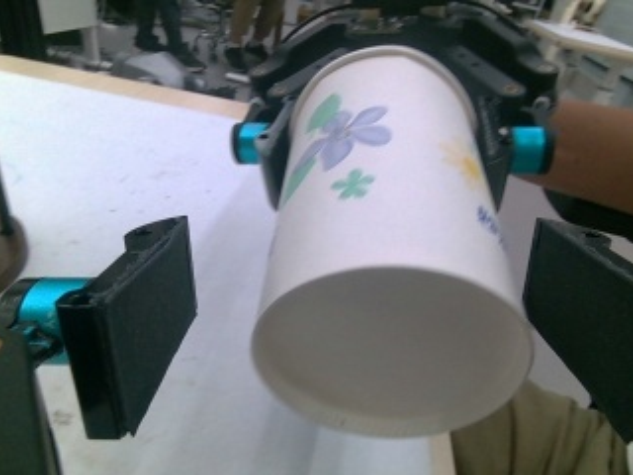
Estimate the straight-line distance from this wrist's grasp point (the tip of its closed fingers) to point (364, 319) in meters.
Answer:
0.031

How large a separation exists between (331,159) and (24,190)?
0.303 metres

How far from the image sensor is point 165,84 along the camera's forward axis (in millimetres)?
1838

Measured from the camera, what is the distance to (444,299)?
79 millimetres

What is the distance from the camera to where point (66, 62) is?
2.252m

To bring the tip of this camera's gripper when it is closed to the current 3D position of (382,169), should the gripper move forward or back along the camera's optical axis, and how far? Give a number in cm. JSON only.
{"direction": "back", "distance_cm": 1.9}

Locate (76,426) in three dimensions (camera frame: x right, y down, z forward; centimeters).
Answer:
(-10.2, 8.0, 18.2)

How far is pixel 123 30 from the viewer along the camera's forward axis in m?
3.052

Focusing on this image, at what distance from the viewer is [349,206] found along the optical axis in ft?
0.291

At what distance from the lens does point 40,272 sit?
0.251 metres

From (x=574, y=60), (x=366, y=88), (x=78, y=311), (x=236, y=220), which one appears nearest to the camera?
(x=78, y=311)

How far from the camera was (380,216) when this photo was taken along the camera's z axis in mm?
84

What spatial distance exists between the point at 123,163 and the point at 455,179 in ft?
1.127

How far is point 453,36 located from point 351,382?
0.498 ft

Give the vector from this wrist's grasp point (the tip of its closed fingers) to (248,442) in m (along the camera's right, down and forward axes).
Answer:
(-0.041, 0.083, 0.075)

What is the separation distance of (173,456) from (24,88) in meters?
0.472

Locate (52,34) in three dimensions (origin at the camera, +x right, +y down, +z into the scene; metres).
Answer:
(-1.445, -1.111, 2.348)

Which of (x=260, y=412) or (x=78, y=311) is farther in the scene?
(x=260, y=412)

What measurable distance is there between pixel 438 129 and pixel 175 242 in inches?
2.73

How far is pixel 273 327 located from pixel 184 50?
10.254 ft

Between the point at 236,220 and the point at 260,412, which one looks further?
the point at 236,220

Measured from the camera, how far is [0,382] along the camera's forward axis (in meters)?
0.054

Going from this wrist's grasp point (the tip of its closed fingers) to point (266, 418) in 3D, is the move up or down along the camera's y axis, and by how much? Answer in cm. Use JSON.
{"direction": "down", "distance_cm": 7.7}

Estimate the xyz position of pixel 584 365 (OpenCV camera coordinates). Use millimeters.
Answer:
(49, 23, 77)

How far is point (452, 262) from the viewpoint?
77 mm

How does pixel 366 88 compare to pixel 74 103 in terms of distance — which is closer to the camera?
pixel 366 88

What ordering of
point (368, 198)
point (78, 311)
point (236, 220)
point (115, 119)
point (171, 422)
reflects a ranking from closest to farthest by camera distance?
point (78, 311) → point (368, 198) → point (171, 422) → point (236, 220) → point (115, 119)
